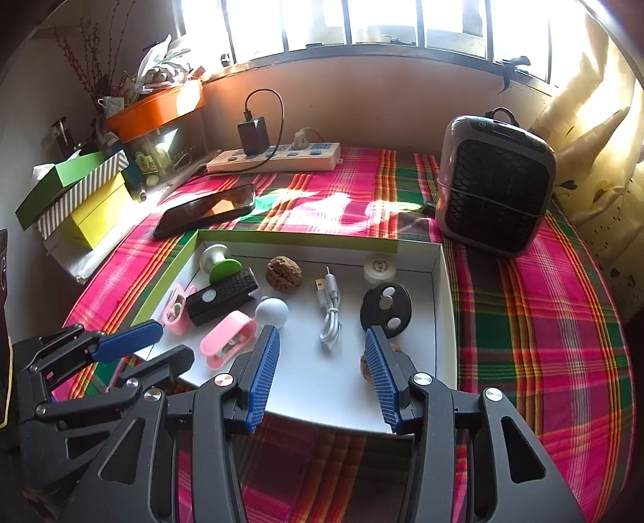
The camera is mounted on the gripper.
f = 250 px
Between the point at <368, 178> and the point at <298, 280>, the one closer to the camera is the point at <298, 280>.
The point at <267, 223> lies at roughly 11 inches from the camera.
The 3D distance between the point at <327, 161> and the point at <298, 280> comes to 10 inches.
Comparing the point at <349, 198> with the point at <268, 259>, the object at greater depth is the point at <349, 198>.
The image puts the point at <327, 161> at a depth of 14 inches.
